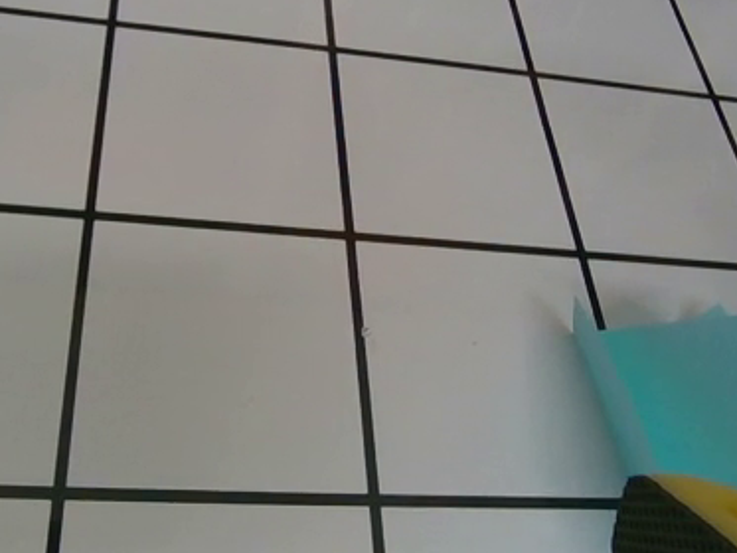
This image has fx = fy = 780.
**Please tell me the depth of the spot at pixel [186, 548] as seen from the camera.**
Looks like 23.5 cm.

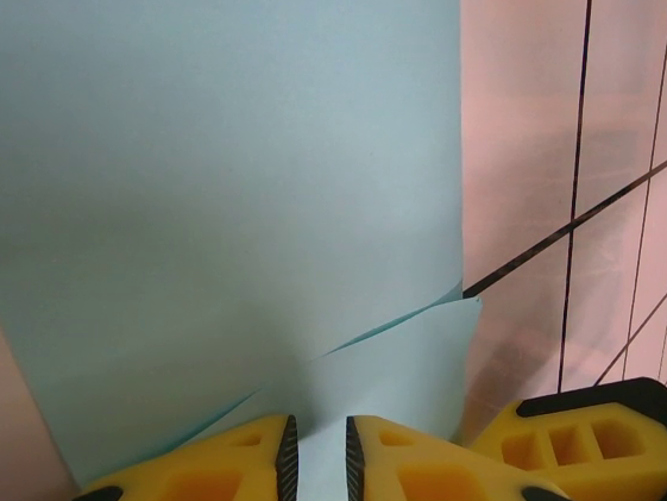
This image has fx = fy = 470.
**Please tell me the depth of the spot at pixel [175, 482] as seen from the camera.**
Looks like 6.5 cm.

